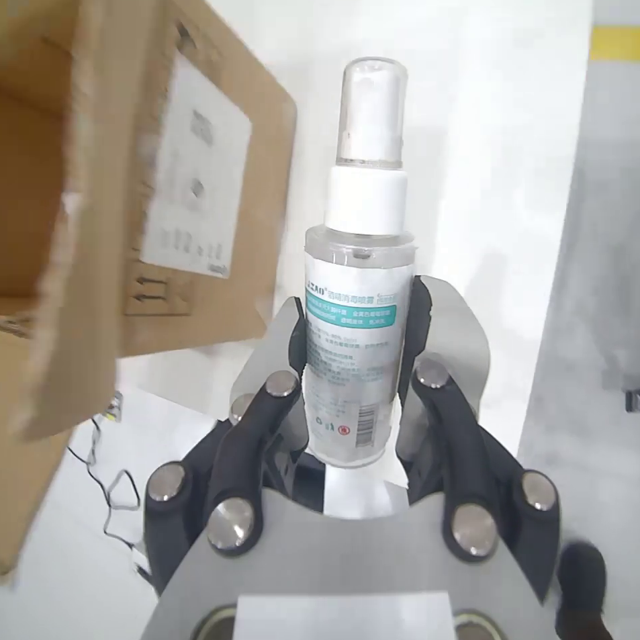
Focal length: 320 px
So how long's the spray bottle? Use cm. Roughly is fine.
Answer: 14 centimeters
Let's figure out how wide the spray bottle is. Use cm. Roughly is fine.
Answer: 4 centimeters
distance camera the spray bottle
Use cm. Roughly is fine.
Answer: 10 centimeters
